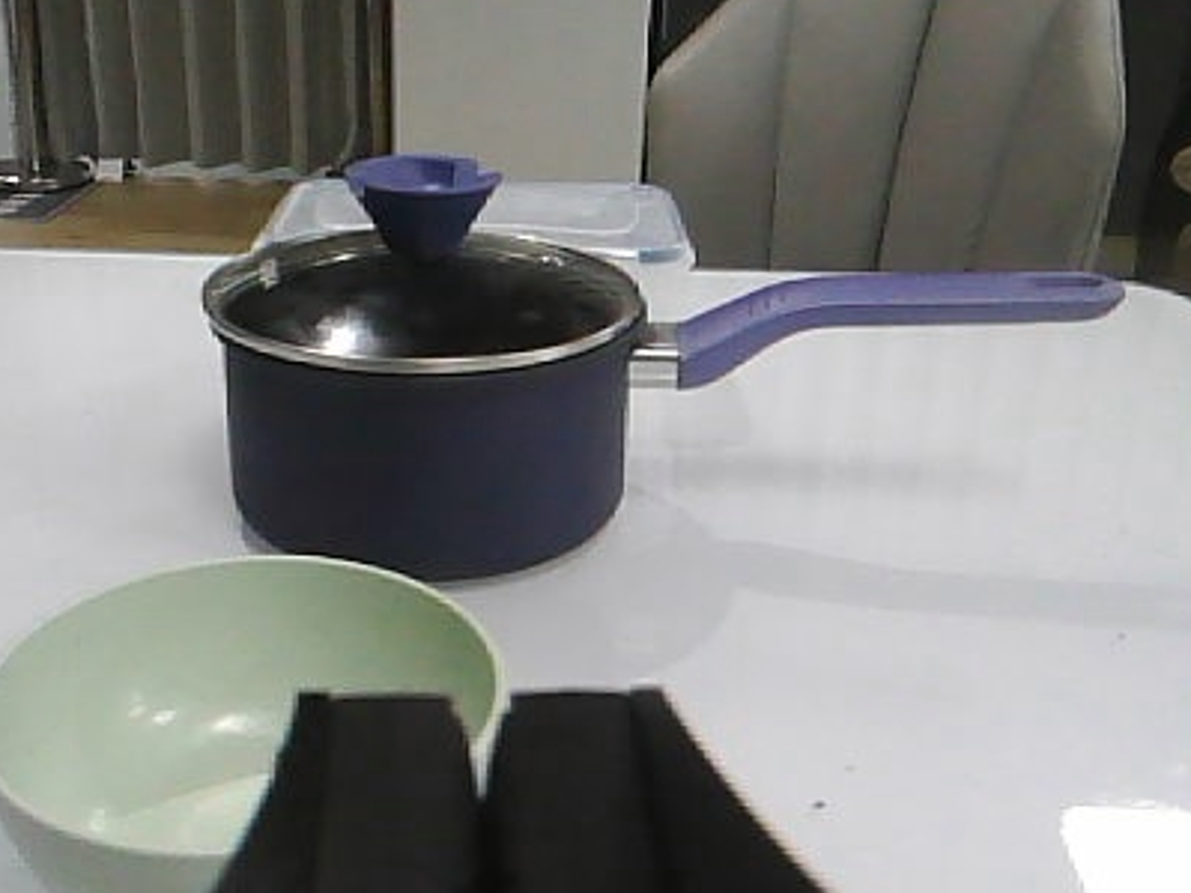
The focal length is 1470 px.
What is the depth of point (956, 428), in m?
0.687
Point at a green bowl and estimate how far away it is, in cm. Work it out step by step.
Location: (126, 730)
Edge pixels: (10, 833), (437, 593)
Size in pixels = √((437 - 10)² + (833 - 593)²) = 490 px
Real size ≈ 13.7 cm
Depth = focal length · real size / size in pixels = 1470 · 13.7 / 490 = 41.1 cm
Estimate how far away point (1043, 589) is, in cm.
54.7
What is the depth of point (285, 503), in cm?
55.0
